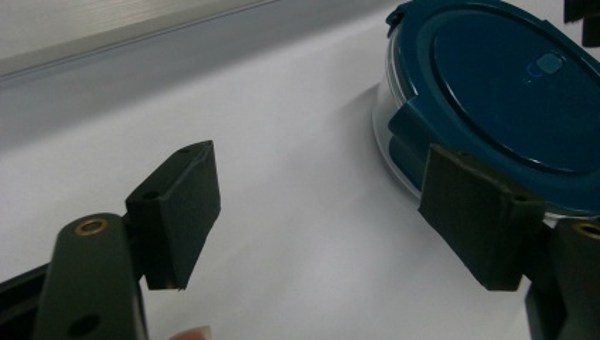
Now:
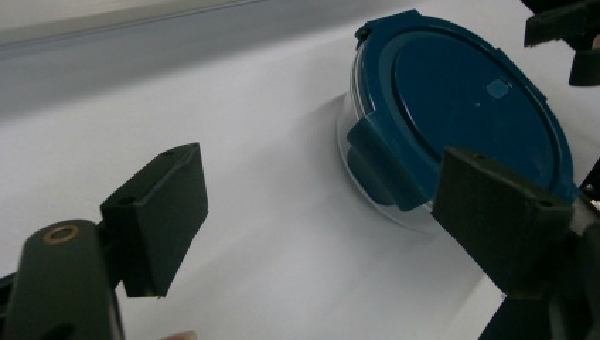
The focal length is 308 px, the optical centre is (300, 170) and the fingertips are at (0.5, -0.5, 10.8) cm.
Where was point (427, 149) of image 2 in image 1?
[477, 132]
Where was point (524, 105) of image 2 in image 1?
[581, 78]
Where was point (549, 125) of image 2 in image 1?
out of view
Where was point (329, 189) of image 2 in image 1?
[367, 183]
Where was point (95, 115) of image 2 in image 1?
[131, 124]
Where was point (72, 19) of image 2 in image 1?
[103, 34]
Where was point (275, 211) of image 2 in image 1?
[311, 208]
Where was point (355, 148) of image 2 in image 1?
[397, 136]
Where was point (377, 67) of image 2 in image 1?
[414, 51]
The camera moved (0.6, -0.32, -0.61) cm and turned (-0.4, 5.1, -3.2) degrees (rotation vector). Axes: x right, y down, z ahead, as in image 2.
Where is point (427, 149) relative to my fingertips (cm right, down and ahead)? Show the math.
Same point in image 1: (477, 132)
Lens distortion: small
With the camera's turn undone = (477, 132) rotated by (0.4, -5.1, 3.2) degrees = (444, 140)
Parallax in x = 444 - 427 = 17 px
Pixels from centre = 444 - 300 = 144 px
Depth = (focal length · move right - pixels from centre · move ahead) / parallax = (308 · 0.6 - 144 · (-0.61)) / 17 = (184.8 - (-87.84)) / 17 = 272.64 / 17 = 16.0 cm
Right of the camera = (x - centre x) · depth / focal length = (427 - 300) · 16.0 / 308 = 6.6 cm
Down from the camera = (y - centre y) · depth / focal length = (149 - 170) · 16.0 / 308 = -1.1 cm
Offset = (right, down, depth) - fingertips = (6.6, -1.1, 16.0) - (0.5, -0.5, 10.8) = (6.1, -0.6, 5.2) cm
If I closed now, would that point be between the fingertips? no
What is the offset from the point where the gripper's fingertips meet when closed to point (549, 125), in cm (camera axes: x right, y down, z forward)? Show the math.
Same point in image 1: out of view, so can't triangulate
Depth by eye ≈ 19.5 cm
Right of the camera ≈ 16.0 cm
Down from the camera ≈ -2.9 cm
Offset = (right, down, depth) - fingertips = (16.0, -2.9, 19.5) - (0.5, -0.5, 10.8) = (15.5, -2.4, 8.7) cm
If I closed now, would that point be between the fingertips? no
